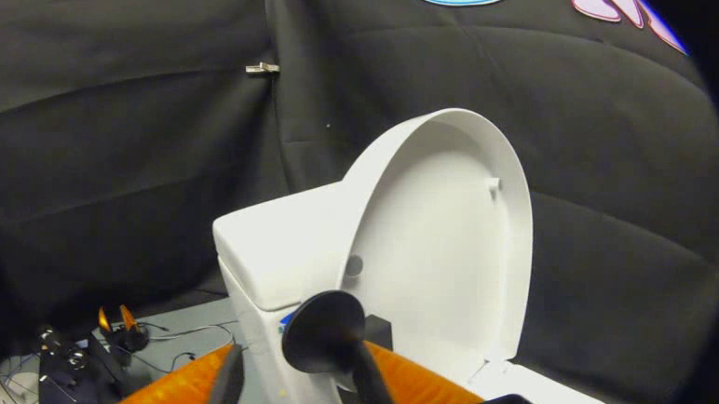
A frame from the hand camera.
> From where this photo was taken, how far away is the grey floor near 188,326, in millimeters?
Estimated at 975 millimeters.
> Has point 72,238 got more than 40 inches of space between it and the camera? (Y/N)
N
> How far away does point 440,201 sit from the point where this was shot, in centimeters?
That's 25.4 centimeters.
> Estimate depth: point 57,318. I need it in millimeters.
563 millimeters, roughly.
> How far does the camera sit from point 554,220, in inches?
I'd say 20.9 inches.
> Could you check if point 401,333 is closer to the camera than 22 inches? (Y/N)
Y
